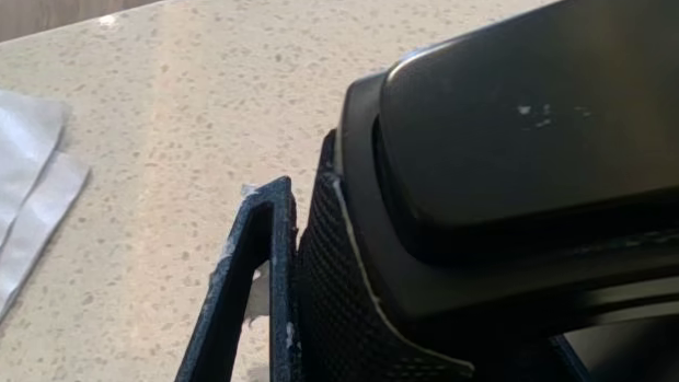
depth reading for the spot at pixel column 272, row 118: 33.6 cm.
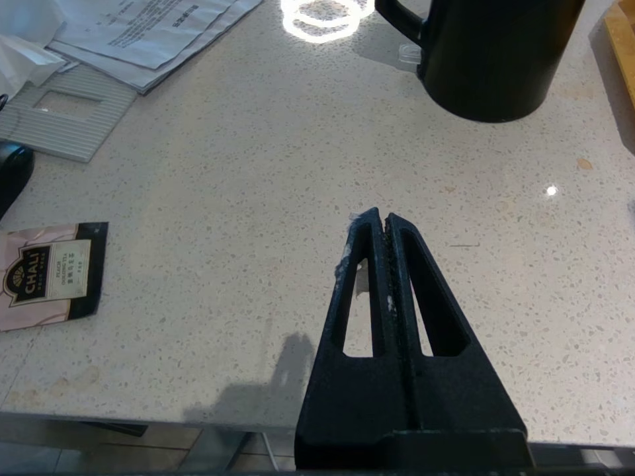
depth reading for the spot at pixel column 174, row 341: 33.0 cm.
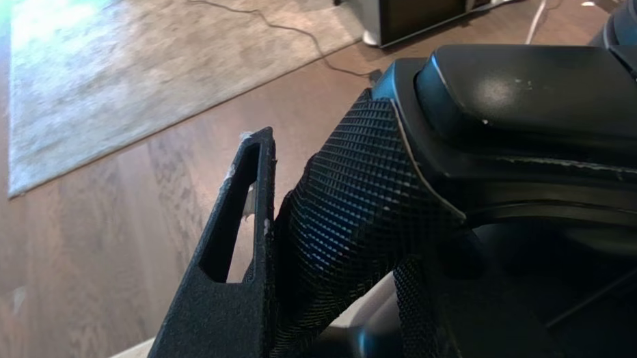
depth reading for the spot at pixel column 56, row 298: 140.7 cm.
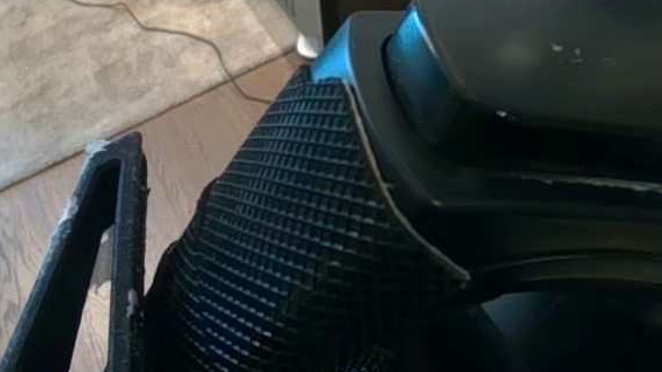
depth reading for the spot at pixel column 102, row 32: 194.0 cm.
